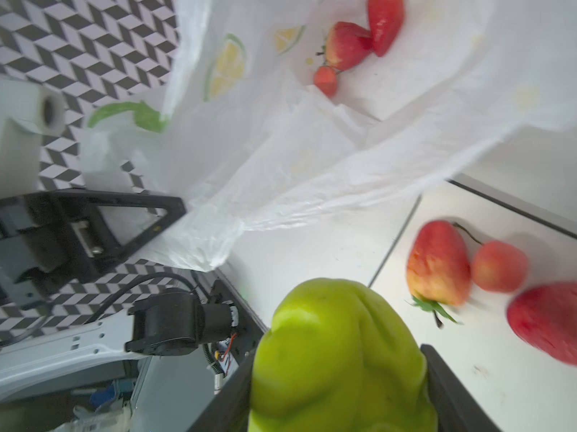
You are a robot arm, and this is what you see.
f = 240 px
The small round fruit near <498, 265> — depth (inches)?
6.2in

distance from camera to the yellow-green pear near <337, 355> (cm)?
6.9cm

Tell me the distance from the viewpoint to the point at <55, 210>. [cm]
20.5cm

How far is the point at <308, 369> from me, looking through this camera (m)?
0.069m

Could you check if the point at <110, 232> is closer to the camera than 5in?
no

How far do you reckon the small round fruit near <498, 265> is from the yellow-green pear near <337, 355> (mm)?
165mm

